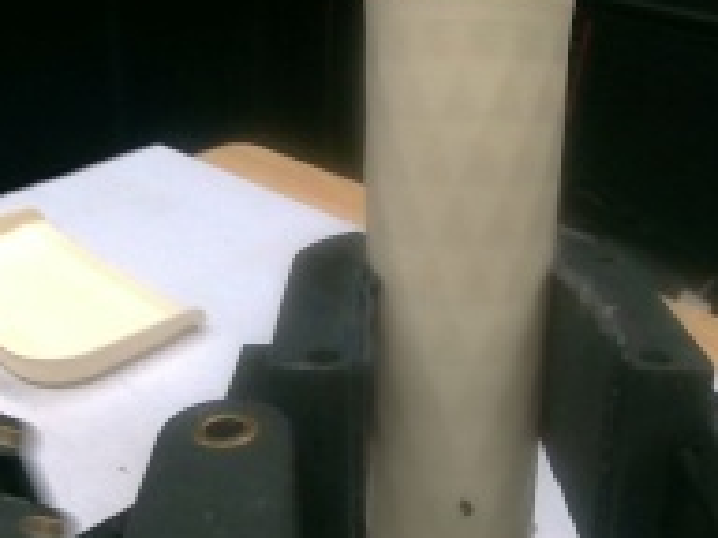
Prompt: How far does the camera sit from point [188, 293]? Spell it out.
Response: fifty centimetres

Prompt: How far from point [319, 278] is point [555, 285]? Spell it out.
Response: three centimetres

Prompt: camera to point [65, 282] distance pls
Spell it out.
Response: fifty centimetres

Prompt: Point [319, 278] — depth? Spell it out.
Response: ten centimetres

